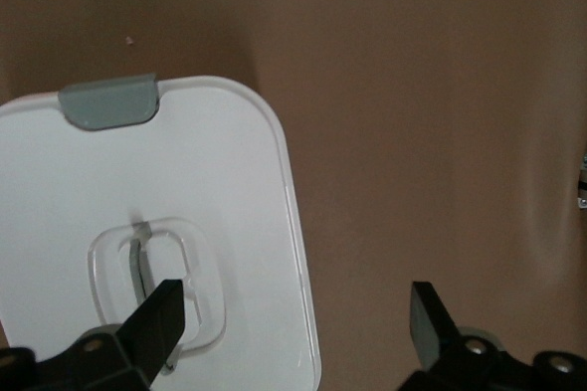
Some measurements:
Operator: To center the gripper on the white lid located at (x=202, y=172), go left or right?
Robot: left
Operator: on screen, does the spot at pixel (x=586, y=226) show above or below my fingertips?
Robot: above
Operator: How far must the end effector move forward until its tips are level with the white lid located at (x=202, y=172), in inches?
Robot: 5.2
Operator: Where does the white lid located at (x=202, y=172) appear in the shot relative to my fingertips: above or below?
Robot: above
